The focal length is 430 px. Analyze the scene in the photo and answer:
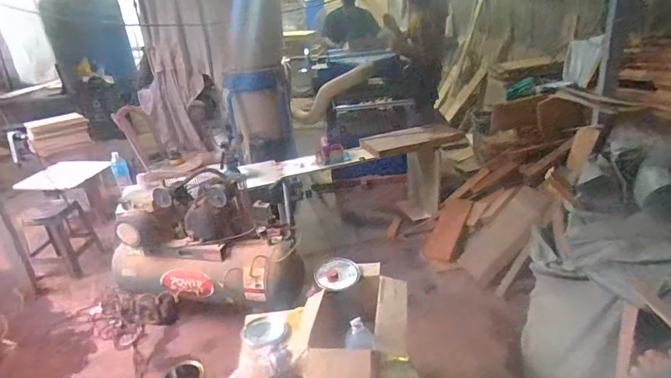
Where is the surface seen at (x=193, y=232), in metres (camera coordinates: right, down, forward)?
(-0.705, 0.217, 2.117)

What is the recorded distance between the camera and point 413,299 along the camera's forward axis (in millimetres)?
2382

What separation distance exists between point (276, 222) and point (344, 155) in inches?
40.08

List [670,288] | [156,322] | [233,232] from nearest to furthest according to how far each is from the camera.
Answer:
[670,288] → [233,232] → [156,322]

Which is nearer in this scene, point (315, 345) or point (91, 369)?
point (315, 345)

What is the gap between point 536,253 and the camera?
6.335 feet

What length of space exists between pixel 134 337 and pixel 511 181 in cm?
232.1

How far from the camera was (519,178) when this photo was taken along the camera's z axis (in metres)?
2.598

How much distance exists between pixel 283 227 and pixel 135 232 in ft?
2.398

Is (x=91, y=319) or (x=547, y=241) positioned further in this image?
(x=91, y=319)

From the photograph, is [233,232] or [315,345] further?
[233,232]

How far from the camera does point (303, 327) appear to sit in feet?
4.773

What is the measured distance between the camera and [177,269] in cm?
212.6

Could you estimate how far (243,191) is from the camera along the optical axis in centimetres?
209.4

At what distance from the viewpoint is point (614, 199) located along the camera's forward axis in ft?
5.242

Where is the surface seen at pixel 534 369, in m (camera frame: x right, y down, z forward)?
(0.786, 0.715, 1.683)

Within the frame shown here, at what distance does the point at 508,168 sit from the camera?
103.82 inches

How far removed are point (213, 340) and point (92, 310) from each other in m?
0.789

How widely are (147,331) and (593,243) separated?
2.134 meters

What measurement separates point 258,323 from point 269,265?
0.428 meters

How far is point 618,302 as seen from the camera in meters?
1.401

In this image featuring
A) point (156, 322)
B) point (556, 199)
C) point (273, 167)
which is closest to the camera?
point (556, 199)

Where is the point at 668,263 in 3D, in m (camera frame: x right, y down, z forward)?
(1.007, 0.227, 1.293)
